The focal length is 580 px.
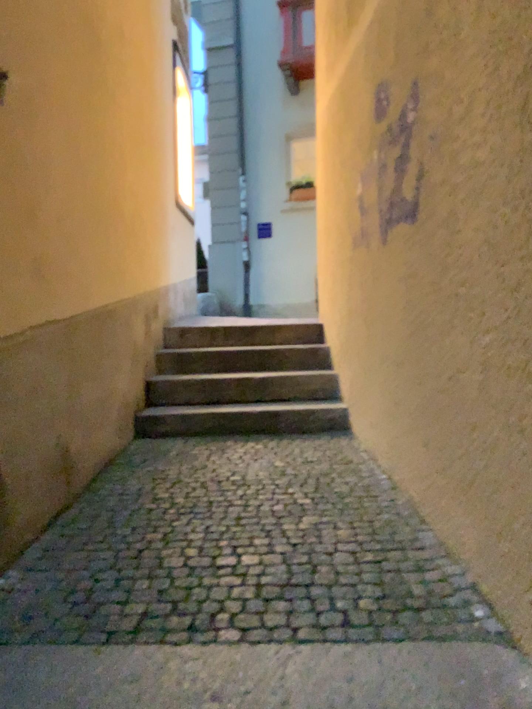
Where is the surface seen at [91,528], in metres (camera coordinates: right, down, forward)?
(-0.64, 0.67, 2.12)

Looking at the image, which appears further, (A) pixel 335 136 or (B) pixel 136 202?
(B) pixel 136 202

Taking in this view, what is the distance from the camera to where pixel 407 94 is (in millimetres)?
1980

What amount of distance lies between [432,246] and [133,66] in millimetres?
2867

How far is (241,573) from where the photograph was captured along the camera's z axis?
1778 millimetres

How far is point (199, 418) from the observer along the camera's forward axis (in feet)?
11.7

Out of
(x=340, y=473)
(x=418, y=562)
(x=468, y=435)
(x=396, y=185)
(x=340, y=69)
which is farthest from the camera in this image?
(x=340, y=69)

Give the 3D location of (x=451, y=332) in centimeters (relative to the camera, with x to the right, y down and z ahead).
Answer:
(53, -4, 164)

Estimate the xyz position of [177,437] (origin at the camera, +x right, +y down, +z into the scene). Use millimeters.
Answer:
(-526, 546, 3484)

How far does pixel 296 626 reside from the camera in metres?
1.50

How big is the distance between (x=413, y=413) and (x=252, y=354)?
2.38 meters

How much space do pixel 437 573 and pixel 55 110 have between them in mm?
2213

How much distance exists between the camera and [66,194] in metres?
2.49

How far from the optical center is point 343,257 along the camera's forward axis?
3.19 metres

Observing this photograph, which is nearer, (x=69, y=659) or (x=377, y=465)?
(x=69, y=659)

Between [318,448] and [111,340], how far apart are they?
1312 millimetres

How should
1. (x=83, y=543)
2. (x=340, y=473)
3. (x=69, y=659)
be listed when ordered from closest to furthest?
(x=69, y=659), (x=83, y=543), (x=340, y=473)

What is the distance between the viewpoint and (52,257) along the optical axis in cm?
233

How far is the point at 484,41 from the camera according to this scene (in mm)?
1340

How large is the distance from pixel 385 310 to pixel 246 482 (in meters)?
1.01

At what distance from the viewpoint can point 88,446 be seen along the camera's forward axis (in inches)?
109

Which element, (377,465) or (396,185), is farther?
(377,465)

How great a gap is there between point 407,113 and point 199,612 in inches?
67.1
